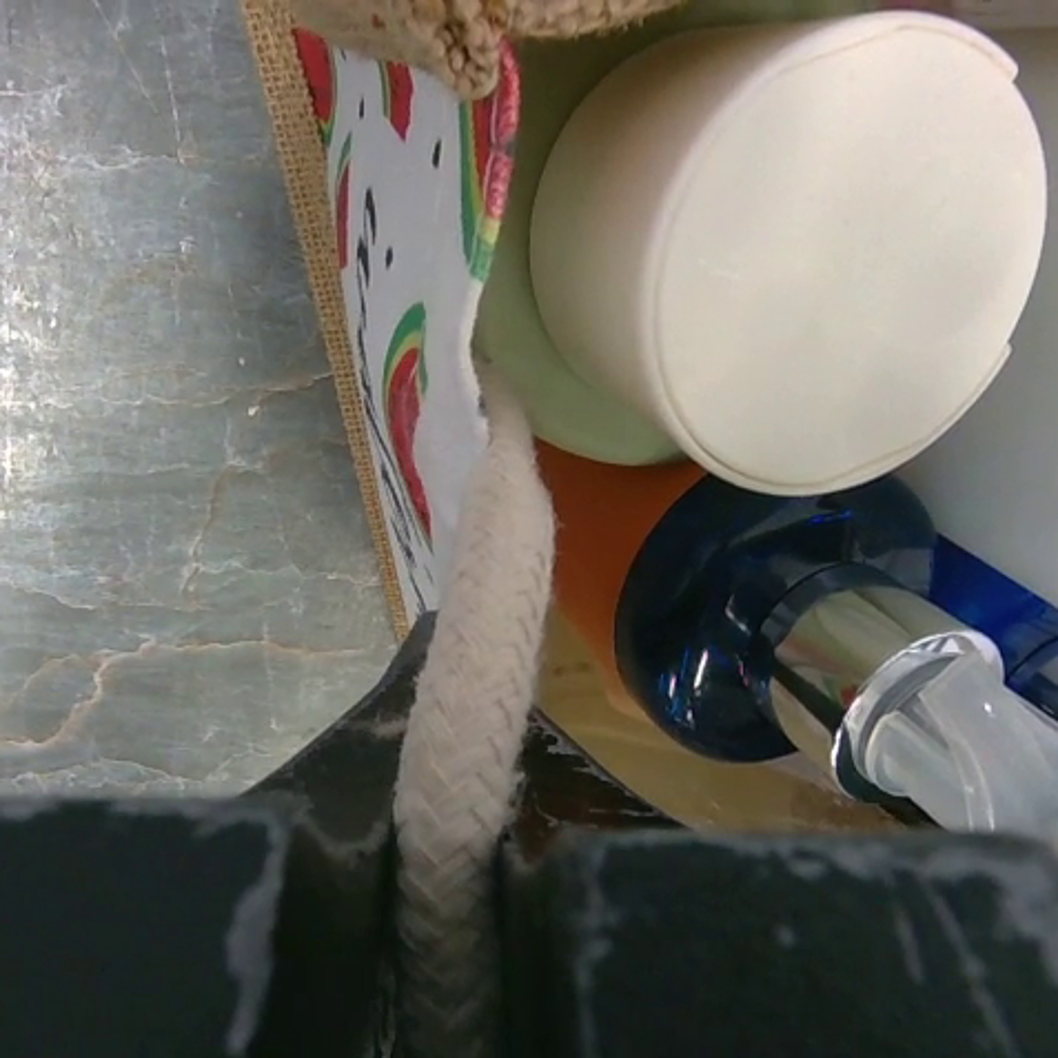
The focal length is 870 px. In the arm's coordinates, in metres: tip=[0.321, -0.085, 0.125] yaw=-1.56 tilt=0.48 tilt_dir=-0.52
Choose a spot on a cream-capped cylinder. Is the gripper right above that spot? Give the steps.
Cream-capped cylinder: at (788, 227)
Going straight down, the gripper lands at: (354, 427)
Offset right in the picture ≈ 0.023 m
Offset up in the picture ≈ 0.073 m
Picture right, in the arm's axes = (cos(yaw), sin(yaw)) = (cos(-1.56), sin(-1.56)) = (0.011, -1.000)
Picture up, in the arm's axes = (-sin(yaw), cos(yaw)) = (1.000, 0.011)
Move = offset right × picture right + offset up × picture up = 0.023 × (0.011, -1.000) + 0.073 × (1.000, 0.011) = (0.073, -0.022) m
Goal = tip + move = (0.321, -0.085) + (0.073, -0.022) = (0.394, -0.107) m
Length of the move = √(0.073² + (-0.022)²) = 0.076 m
Lined up (within 0.02 m)? 0.076 ≥ 0.02, so no
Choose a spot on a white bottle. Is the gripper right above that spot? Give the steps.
White bottle: at (1043, 482)
Going straight down, the gripper lands at: (354, 427)
Offset right in the picture ≈ 0.074 m
Offset up in the picture ≈ 0.037 m, after correcting for the viewing angle (in raw pixels, the point is below the landing spot)
Picture right, in the arm's axes = (cos(yaw), sin(yaw)) = (cos(-1.56), sin(-1.56)) = (0.011, -1.000)
Picture up, in the arm's axes = (-sin(yaw), cos(yaw)) = (1.000, 0.011)
Move = offset right × picture right + offset up × picture up = 0.074 × (0.011, -1.000) + 0.037 × (1.000, 0.011) = (0.038, -0.074) m
Goal = tip + move = (0.321, -0.085) + (0.038, -0.074) = (0.359, -0.159) m
Length of the move = √(0.038² + (-0.074)²) = 0.083 m
Lined up (within 0.02 m)? 0.083 ≥ 0.02, so no
